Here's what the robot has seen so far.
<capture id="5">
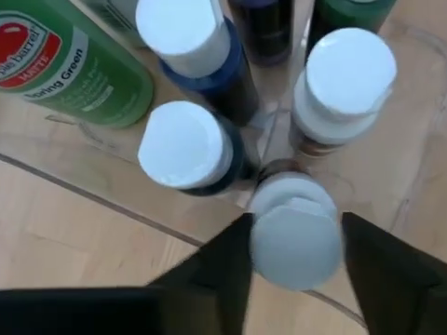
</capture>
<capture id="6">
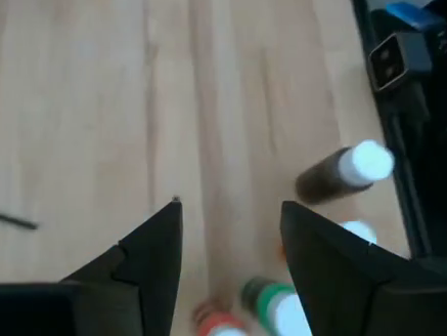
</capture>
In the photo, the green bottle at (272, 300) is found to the right of the gripper.
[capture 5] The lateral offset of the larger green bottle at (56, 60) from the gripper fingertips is 88 millimetres left.
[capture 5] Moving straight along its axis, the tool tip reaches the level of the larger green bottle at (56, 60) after 20 millimetres.
